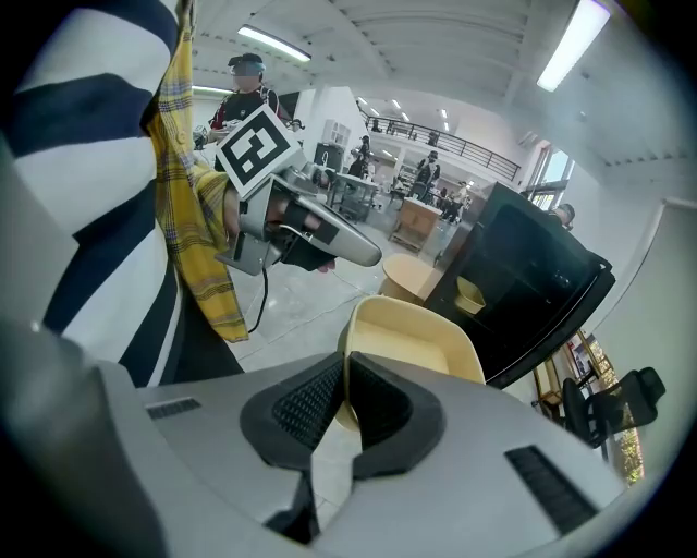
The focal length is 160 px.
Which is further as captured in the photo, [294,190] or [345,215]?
[345,215]

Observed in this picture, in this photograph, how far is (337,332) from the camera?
1013mm

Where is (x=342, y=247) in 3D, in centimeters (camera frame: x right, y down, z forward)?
(-0.7, -2.8, 15.5)

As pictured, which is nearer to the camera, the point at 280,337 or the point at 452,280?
the point at 452,280

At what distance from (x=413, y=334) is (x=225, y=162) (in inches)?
9.82

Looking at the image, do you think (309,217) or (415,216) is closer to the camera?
(309,217)

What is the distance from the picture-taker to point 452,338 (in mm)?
166

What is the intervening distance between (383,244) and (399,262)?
51.99 inches

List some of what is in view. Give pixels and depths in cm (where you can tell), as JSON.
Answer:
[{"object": "mini fridge", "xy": [534, 289]}, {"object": "container", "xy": [412, 347], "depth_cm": 16.3}]

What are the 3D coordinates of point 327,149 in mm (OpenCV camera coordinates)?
(-445, -2530, 2768)

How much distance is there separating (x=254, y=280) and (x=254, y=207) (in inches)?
47.25

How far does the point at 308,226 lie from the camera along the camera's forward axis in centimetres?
14.5

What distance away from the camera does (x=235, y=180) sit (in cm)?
10.9

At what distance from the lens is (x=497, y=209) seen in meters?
0.27

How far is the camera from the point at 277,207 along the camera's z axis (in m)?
0.13

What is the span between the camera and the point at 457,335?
163mm

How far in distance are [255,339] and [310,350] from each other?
31.8 cm

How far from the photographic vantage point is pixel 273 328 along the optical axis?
0.90 m
